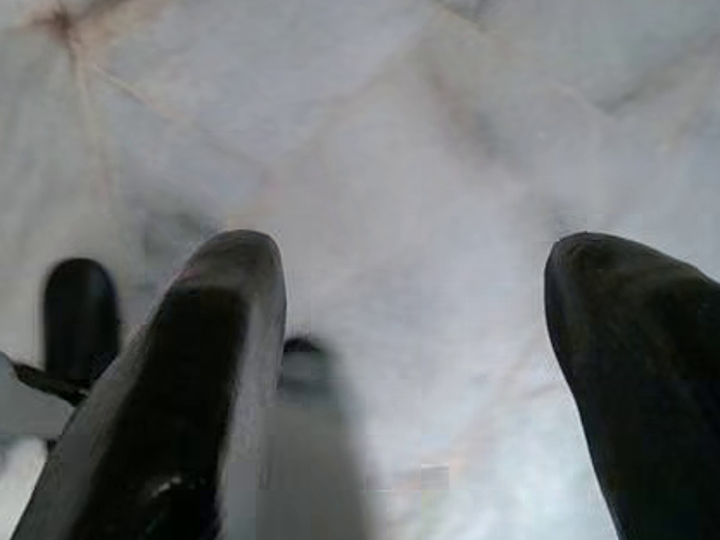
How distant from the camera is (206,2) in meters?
0.641

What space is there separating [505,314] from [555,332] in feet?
1.835

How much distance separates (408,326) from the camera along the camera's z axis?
0.642m

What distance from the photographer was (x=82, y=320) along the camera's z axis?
1.953ft

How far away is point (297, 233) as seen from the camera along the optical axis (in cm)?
63.9

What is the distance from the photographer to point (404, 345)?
0.641m

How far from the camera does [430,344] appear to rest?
25.28 inches

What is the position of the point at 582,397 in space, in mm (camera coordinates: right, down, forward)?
(27, 16, 89)

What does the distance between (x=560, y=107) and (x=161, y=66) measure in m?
0.378

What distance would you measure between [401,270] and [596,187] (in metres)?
0.197

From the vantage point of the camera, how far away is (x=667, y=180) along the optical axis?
26.00 inches

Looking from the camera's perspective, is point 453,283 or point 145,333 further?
point 453,283

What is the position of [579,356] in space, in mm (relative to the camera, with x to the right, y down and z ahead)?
(27, 11, 88)

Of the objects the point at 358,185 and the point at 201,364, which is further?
the point at 358,185

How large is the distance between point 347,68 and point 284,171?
0.379ft

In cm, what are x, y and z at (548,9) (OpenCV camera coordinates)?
(17.8, -24.8, 66.0)

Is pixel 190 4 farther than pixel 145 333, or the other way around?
pixel 190 4

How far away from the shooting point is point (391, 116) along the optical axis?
0.648 m

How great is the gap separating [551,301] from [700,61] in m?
0.670

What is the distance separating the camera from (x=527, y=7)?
659 millimetres

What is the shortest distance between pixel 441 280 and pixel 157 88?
12.60 inches
